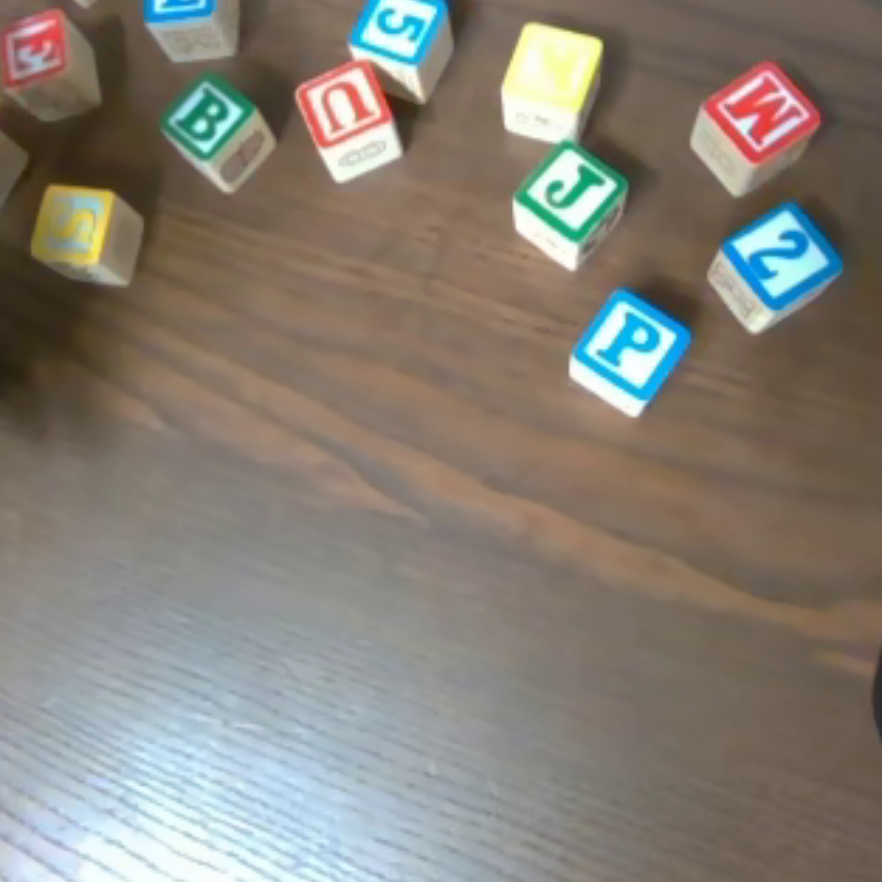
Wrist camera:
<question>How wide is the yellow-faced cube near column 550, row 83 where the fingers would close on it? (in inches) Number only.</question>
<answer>1.3</answer>
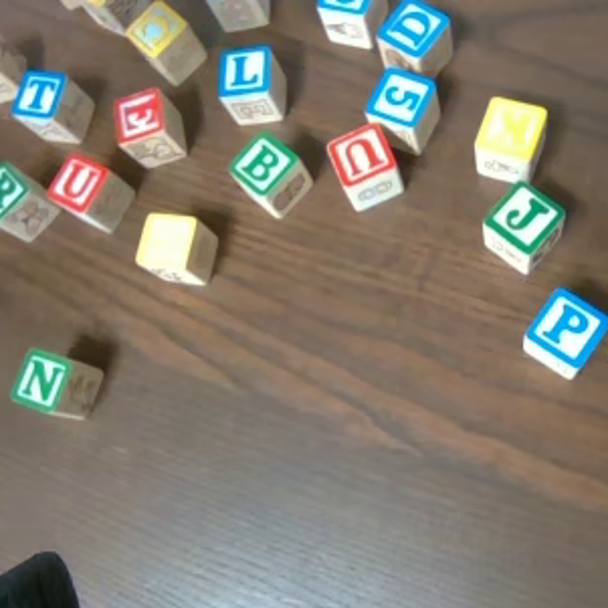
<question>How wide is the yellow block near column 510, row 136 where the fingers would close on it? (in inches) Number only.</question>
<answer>1.2</answer>
